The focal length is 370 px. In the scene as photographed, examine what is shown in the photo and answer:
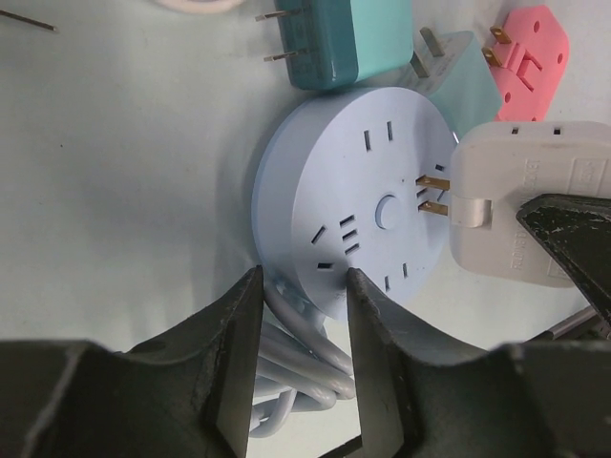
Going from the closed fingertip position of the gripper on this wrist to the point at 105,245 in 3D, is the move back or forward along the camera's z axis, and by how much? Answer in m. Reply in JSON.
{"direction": "back", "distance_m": 0.020}

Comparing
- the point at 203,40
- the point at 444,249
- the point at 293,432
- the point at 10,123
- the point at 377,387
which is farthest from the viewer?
the point at 444,249

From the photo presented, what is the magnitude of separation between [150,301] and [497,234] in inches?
5.46

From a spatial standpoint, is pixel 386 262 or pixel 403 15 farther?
pixel 386 262

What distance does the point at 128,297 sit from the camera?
13.9 centimetres

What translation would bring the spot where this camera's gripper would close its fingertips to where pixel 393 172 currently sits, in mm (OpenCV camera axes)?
(37, -42, 3)

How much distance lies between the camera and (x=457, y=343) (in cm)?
7.6

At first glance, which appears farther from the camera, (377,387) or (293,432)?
(293,432)

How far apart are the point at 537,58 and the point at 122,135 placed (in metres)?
0.222

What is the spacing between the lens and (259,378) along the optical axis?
0.150 metres

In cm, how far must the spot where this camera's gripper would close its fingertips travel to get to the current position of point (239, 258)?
3.1

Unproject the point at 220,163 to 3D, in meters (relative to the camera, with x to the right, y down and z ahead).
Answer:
(-0.034, -0.026, 0.144)

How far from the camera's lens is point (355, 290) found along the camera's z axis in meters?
0.118

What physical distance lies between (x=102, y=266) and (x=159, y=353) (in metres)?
0.077

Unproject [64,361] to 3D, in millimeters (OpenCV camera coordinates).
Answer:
(-24, 12, 36)

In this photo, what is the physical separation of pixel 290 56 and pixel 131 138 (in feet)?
0.217

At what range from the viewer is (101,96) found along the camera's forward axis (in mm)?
116

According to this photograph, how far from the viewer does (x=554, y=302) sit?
38.1 centimetres

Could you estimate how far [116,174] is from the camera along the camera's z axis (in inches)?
4.91

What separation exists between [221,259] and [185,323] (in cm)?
6.5

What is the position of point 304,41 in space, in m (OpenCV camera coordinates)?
(-0.002, -0.068, 0.133)

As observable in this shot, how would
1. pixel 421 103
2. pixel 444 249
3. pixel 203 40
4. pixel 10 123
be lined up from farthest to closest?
pixel 444 249 > pixel 421 103 > pixel 203 40 > pixel 10 123

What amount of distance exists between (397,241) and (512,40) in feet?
0.442

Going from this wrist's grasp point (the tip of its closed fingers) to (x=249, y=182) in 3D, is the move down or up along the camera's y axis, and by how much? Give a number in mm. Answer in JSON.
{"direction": "up", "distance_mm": 38}

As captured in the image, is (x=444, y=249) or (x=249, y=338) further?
(x=444, y=249)

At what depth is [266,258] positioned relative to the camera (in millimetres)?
149

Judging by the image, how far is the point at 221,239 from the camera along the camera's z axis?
0.502 ft
